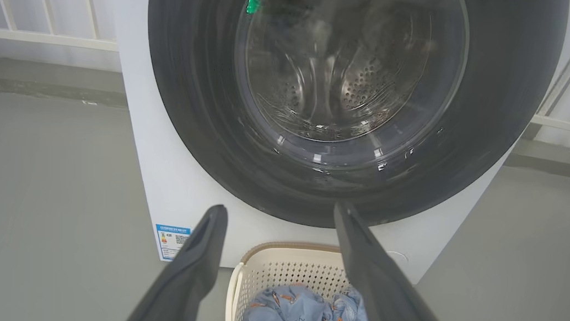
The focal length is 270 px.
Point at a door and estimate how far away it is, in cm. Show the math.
Pixel: (195, 80)
Edges: (162, 98), (541, 98)
Size in the image = 541 − 162 = 379 px
Physical size ≈ 45.8 cm
Depth = focal length × physical size / size in the image = 270 × 45.8 / 379 = 32.6 cm
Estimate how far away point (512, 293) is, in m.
0.643
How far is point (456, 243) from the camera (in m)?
0.753
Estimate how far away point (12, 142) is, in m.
0.833
